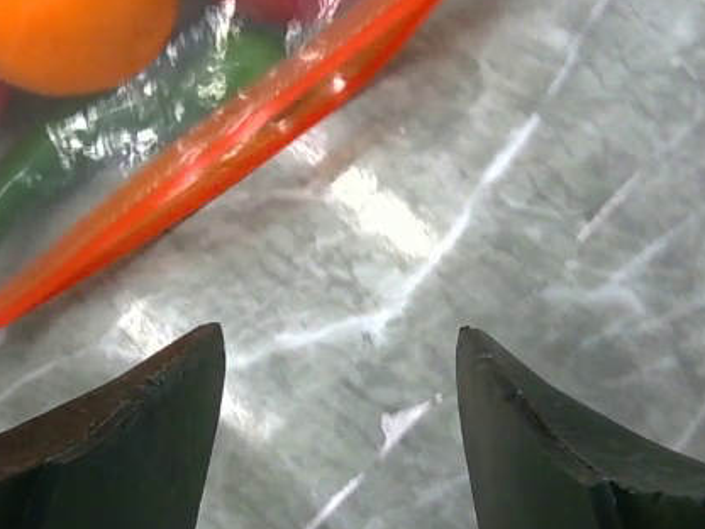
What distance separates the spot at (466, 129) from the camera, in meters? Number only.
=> 0.250
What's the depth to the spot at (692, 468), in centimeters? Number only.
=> 7.2
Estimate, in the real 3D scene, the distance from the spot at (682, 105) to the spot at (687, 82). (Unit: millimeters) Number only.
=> 9
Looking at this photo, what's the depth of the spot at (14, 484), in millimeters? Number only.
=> 64
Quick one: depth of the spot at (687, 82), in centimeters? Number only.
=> 23.7
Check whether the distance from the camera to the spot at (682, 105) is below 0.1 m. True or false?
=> false
